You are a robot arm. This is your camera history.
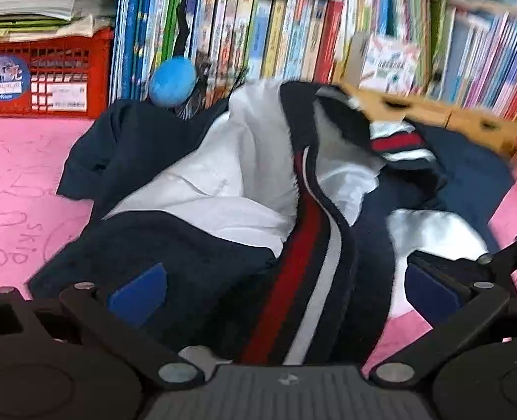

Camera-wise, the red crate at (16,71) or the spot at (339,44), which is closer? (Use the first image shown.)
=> The red crate at (16,71) is nearer the lens.
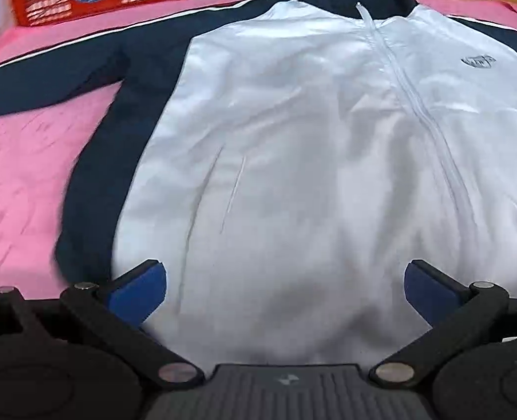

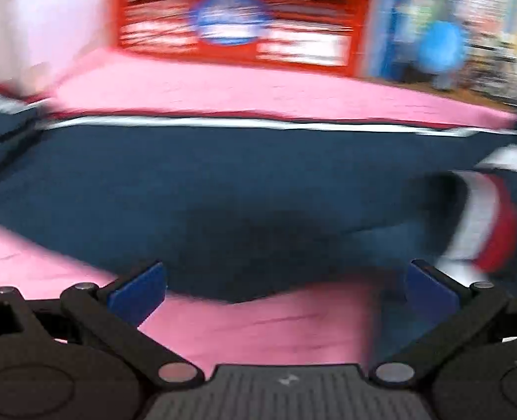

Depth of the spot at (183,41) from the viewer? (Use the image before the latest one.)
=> Its depth is about 12.9in.
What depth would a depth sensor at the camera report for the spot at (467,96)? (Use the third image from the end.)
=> Estimated at 24.9in.
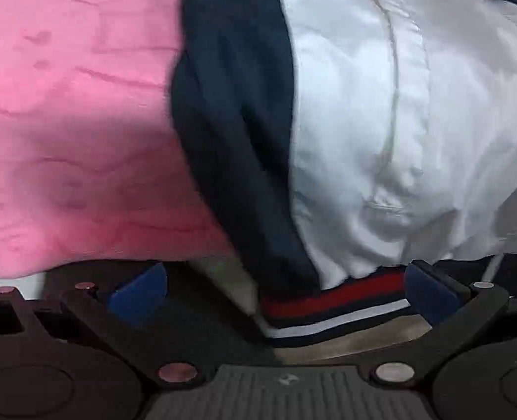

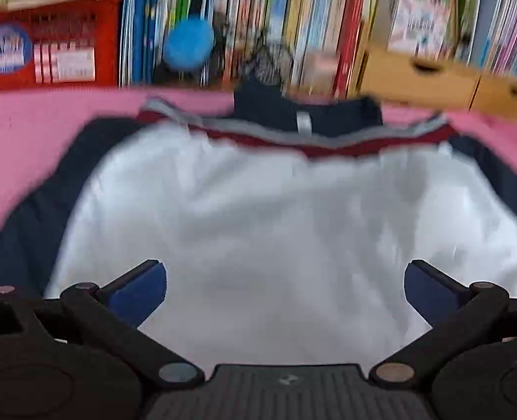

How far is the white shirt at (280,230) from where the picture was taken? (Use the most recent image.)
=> It's about 9.6in away.
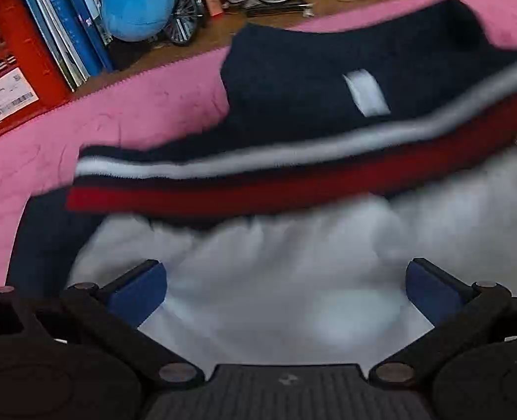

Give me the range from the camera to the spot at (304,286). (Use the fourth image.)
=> I'd estimate 6.3in.
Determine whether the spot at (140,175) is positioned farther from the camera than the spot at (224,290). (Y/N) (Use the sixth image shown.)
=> Y.
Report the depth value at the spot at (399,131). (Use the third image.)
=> It's roughly 12.3in from the lens.
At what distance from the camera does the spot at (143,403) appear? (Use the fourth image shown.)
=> 2.2in.
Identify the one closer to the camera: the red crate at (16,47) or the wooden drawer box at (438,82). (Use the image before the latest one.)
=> The red crate is nearer the lens.
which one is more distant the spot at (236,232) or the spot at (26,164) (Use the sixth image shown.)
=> Farther: the spot at (26,164)
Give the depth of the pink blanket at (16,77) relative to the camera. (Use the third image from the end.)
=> Its depth is about 4.2in.
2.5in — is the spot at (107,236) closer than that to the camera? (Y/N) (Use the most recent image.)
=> N.
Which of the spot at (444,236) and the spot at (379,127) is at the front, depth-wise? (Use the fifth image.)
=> That's the spot at (444,236).
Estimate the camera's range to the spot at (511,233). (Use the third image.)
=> Roughly 6.9in from the viewpoint.
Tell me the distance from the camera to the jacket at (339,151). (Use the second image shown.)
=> The depth is 8.2in.
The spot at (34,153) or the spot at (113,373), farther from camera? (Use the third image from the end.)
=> The spot at (34,153) is the more distant one.
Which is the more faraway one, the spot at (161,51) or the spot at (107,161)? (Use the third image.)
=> The spot at (161,51), I'd say.
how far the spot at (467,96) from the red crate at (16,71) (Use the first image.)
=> 32.0in
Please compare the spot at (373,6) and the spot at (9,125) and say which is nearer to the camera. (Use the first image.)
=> It's the spot at (9,125).
